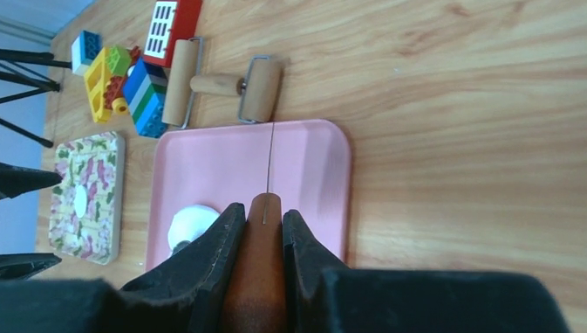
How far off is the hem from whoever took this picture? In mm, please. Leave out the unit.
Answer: not in this picture
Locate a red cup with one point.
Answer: not found
